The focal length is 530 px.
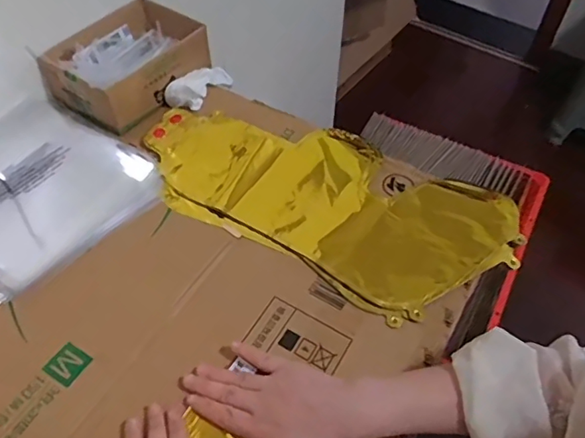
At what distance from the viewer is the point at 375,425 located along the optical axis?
420mm

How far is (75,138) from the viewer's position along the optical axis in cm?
65.7

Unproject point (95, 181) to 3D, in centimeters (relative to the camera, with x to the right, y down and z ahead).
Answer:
(-22.5, -4.2, 60.2)

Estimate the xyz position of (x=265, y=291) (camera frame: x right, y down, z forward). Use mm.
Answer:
(-28, 74, 540)

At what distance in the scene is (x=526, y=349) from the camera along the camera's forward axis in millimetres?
421

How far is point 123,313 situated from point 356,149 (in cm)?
34.2

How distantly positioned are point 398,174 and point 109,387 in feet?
1.316

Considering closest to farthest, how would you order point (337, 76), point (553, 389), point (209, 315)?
1. point (553, 389)
2. point (209, 315)
3. point (337, 76)

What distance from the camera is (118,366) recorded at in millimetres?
488

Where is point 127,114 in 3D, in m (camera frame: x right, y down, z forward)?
(-0.210, -0.132, 0.672)

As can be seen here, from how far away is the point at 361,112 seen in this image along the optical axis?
1.739 m

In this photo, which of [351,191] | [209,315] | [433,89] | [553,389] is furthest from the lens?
[433,89]

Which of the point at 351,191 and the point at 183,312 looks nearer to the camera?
the point at 183,312

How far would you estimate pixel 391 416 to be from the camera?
1.382 ft

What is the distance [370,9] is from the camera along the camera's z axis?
151.6 cm

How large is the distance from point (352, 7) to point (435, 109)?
22.18 inches

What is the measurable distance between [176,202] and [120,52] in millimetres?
283

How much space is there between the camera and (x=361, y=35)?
1570 millimetres

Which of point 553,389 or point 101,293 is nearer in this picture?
point 553,389

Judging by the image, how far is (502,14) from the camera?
249.1cm

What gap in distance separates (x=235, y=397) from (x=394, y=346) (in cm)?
16.0

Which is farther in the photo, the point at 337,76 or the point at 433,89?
the point at 433,89

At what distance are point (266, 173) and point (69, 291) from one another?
0.827 ft
